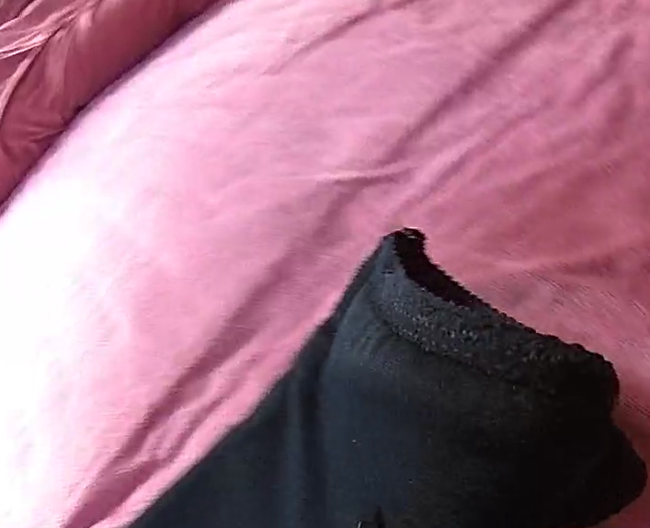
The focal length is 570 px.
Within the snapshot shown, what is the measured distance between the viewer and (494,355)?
10.9 cm

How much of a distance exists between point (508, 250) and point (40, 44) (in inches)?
46.63

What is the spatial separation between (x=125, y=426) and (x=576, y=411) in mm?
271

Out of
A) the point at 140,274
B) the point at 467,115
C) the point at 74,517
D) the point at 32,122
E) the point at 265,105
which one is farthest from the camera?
the point at 32,122

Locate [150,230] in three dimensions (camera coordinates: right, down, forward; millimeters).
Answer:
(-142, -32, 447)

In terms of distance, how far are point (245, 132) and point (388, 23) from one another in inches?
6.37

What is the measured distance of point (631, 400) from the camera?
0.168 metres

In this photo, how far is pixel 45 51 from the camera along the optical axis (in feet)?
3.366

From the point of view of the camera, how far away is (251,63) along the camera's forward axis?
1.957ft

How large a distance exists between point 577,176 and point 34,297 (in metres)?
0.505

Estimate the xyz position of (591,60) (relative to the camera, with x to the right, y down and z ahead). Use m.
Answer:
(0.158, -0.137, 0.313)

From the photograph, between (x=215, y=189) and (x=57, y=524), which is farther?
(x=215, y=189)

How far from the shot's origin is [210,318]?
323 mm

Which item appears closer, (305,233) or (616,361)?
(616,361)

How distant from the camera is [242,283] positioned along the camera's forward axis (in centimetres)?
32.7

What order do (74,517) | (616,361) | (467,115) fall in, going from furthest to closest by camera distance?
1. (467,115)
2. (74,517)
3. (616,361)

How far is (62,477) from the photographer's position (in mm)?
312

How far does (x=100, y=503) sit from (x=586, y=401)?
27.3 cm

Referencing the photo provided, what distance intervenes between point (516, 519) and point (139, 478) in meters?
0.233

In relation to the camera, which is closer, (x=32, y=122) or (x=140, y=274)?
(x=140, y=274)

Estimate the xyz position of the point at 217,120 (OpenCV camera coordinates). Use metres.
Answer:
(-0.105, -0.140, 0.525)

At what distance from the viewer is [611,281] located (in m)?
0.205

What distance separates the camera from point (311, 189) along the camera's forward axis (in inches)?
13.95
